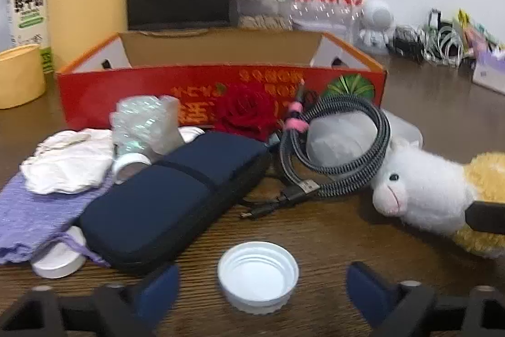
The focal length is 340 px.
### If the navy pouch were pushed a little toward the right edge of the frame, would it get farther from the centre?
No.

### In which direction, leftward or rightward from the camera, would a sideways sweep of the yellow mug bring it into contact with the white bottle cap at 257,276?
Rightward.

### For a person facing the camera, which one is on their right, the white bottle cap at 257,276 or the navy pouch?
The navy pouch.

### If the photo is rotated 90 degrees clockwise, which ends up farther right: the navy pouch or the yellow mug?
The yellow mug.

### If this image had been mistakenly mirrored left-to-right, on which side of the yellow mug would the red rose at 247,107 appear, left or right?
Left.

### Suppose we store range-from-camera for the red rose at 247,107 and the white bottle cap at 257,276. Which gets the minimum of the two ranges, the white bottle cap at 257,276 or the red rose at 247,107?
The white bottle cap.

